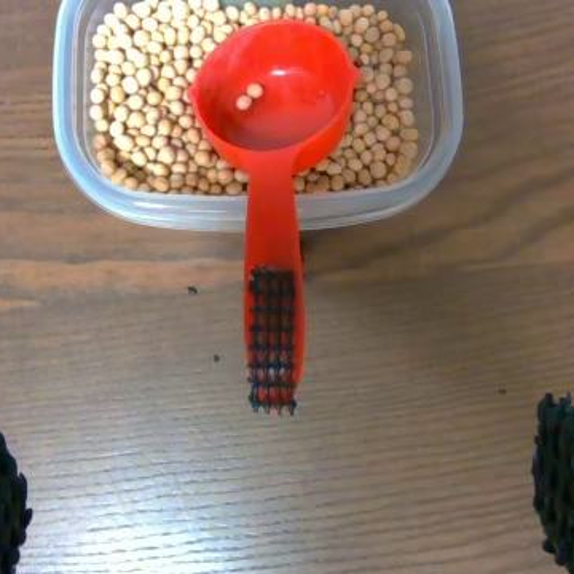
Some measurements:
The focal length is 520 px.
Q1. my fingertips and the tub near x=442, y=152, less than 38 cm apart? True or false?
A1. true

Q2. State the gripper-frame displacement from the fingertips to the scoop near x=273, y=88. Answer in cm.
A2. 0.5 cm to the right, 5.5 cm up, 17.5 cm forward

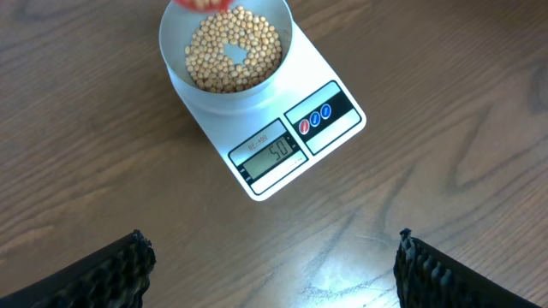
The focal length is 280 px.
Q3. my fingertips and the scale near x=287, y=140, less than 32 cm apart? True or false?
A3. true

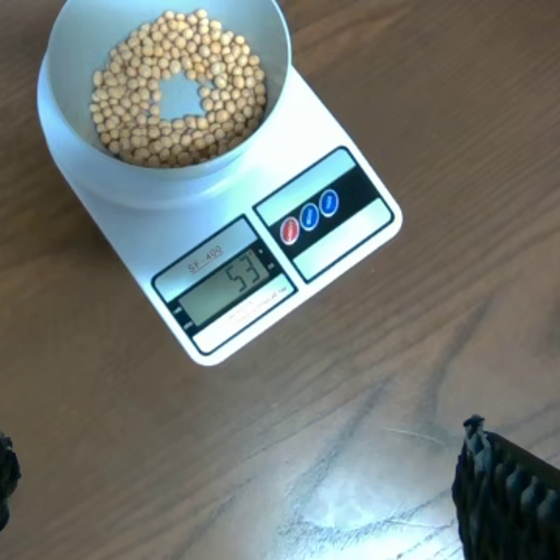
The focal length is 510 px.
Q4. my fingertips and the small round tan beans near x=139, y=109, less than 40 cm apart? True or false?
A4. true

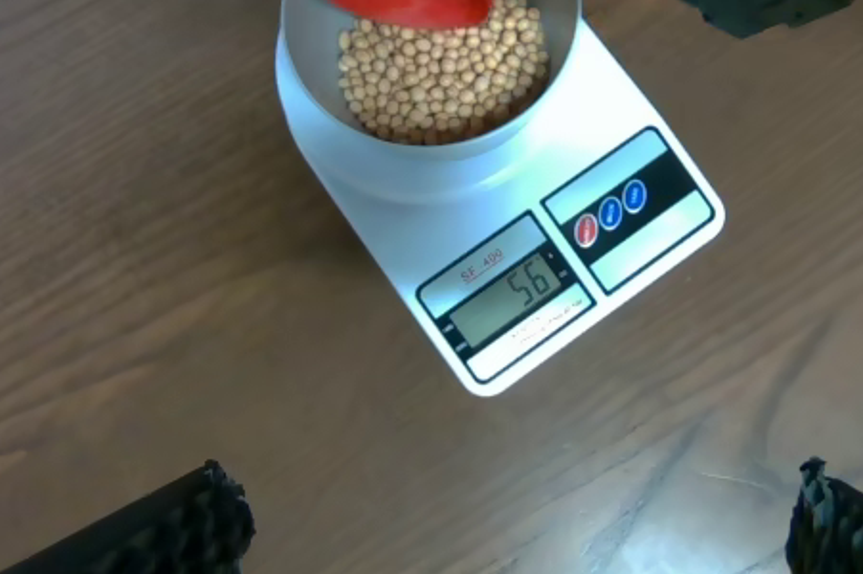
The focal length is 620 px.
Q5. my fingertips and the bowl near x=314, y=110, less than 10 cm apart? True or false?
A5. false

